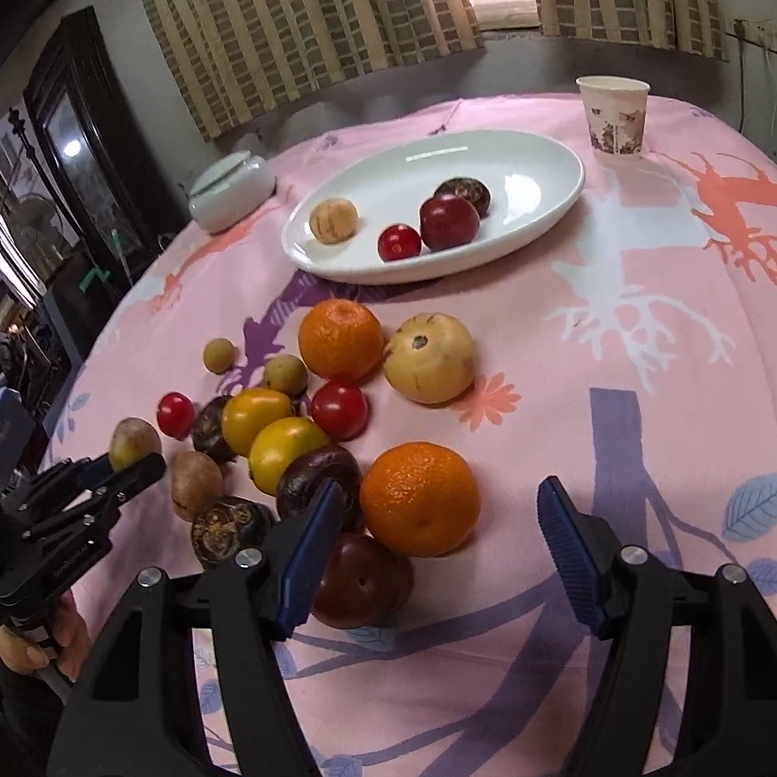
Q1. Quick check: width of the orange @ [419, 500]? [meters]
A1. 0.042 m or so.

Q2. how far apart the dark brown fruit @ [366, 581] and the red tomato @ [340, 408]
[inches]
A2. Approximately 3.4 in.

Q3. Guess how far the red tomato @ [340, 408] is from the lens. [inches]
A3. 6.9 in from the camera.

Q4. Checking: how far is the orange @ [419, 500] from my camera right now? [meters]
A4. It's 0.121 m away.

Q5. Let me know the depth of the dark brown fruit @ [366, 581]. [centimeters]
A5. About 11.5 cm from the camera.

